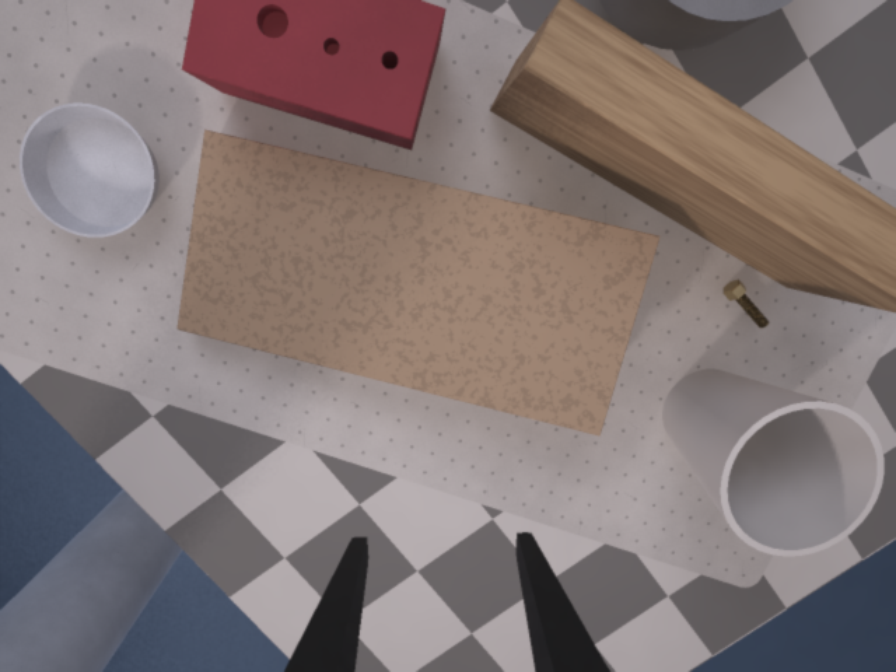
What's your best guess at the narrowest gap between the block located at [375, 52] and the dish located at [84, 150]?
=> around 4 centimetres
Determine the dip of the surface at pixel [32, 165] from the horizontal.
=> around 76°
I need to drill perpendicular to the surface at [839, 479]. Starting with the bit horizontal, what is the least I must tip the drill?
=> around 7°
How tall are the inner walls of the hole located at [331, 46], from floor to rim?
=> around 1 centimetre
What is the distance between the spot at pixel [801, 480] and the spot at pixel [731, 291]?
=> around 10 centimetres
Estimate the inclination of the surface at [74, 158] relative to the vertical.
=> around 90°
